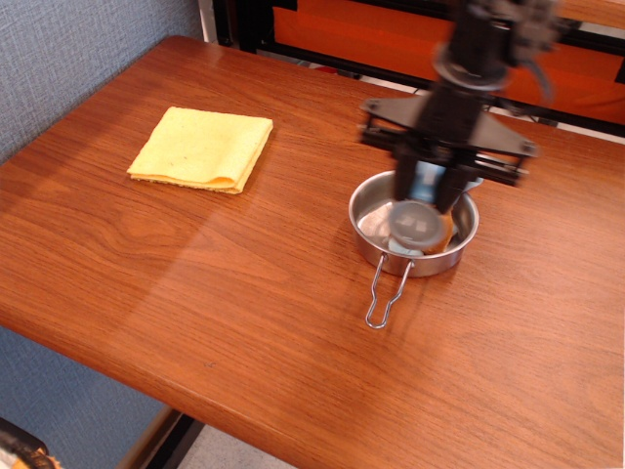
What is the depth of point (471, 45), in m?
0.291
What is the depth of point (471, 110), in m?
0.318
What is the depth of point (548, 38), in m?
0.291
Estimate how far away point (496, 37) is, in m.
0.277
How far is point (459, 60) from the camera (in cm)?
30.1
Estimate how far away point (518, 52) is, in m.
0.280
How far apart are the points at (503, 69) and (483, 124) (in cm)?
5.0
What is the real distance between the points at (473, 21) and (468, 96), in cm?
4.1
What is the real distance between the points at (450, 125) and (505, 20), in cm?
6.9
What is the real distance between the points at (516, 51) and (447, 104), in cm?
4.8
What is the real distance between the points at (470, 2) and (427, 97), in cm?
8.2
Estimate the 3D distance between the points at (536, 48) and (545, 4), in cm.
3.1
